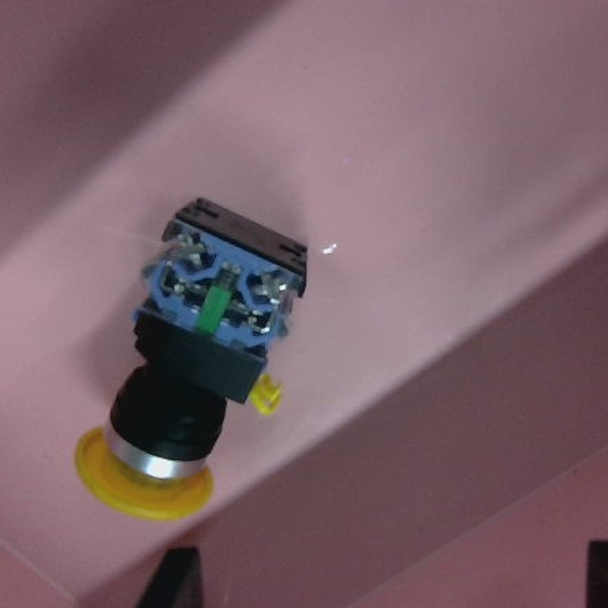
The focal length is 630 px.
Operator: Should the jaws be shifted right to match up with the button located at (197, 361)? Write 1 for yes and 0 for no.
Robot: 0
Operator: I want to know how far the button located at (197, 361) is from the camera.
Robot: The button located at (197, 361) sits about 15.3 centimeters away.
